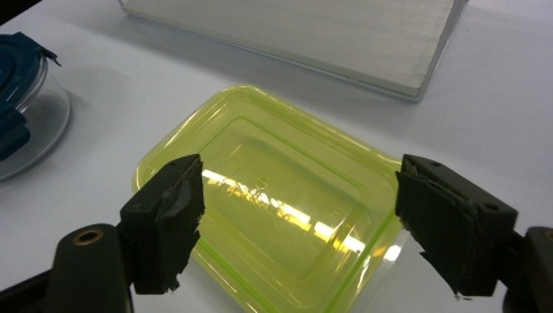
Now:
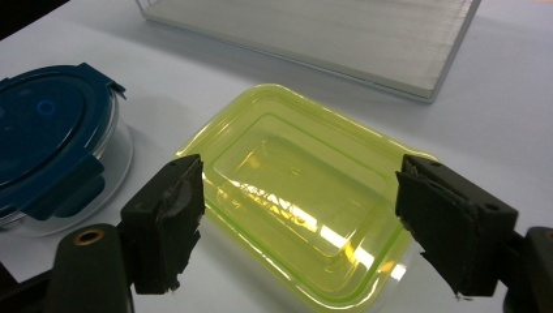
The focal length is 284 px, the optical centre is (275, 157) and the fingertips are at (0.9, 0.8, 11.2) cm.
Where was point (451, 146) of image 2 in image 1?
[441, 148]
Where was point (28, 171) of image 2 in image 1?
out of view
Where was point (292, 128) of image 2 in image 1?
[267, 133]
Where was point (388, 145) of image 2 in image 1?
[363, 152]
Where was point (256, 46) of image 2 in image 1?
[237, 42]
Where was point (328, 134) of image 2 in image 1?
[303, 140]
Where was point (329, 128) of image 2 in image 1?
[304, 133]
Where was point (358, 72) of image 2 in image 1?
[342, 69]
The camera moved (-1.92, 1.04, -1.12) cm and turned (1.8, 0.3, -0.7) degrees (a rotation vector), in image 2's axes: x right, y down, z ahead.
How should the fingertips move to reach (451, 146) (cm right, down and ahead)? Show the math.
In image 1: (441, 148)
Lens distortion: small
Without the rotation = (441, 148) rotated by (-1.8, -0.3, 0.7) degrees = (439, 159)
Shift in y = 159 - 146 = 13 px
Pixels from centre = 159 - 157 = 2 px
Depth = (focal length * move down - pixels from centre * move ahead) / shift = (284 * 1.04 - 2 * (-1.12)) / 13 = (295.36 - (-2.24)) / 13 = 297.6 / 13 = 22.9 cm
Right of the camera: about 14.4 cm
Down from the camera: about -0.9 cm
From the fingertips = (right, down, depth) - fingertips = (14.4, -0.9, 22.9) - (0.9, 0.8, 11.2) = (13.5, -1.7, 11.7) cm
Between the fingers? no
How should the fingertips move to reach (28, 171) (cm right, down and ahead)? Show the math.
In image 1: out of view, so can't triangulate
Estimated depth: about 18.4 cm
Right of the camera: about -16.2 cm
Down from the camera: about 0.9 cm
From the fingertips = (right, down, depth) - fingertips = (-16.2, 0.9, 18.4) - (0.9, 0.8, 11.2) = (-17.1, 0.1, 7.2) cm
Between the fingers? no
